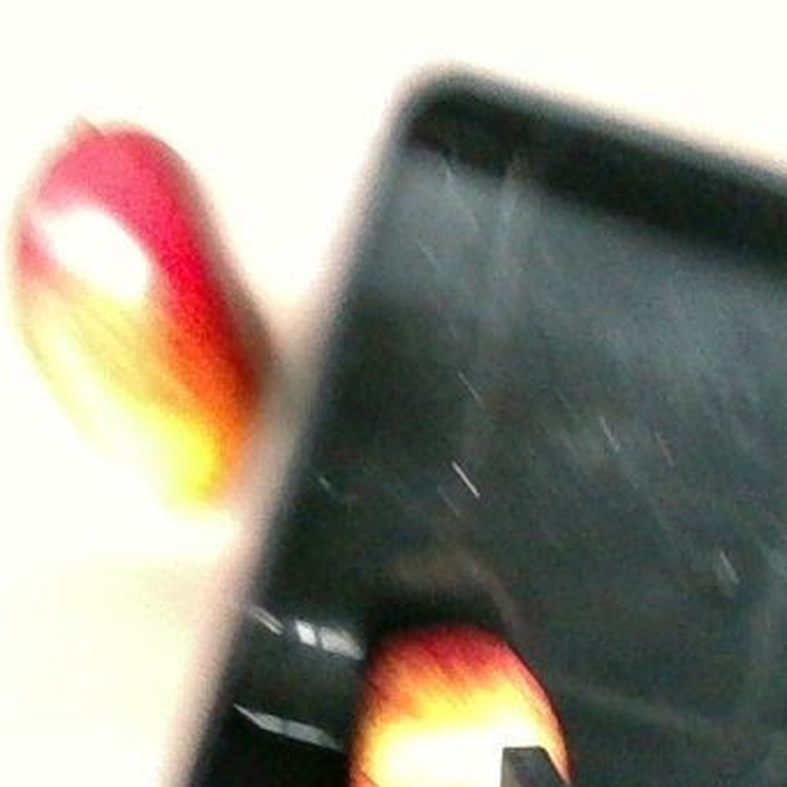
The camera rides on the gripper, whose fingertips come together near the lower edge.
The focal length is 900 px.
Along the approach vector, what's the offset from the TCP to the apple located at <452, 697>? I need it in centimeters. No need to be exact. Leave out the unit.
10
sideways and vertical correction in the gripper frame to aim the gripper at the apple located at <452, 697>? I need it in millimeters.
56 right / 26 down
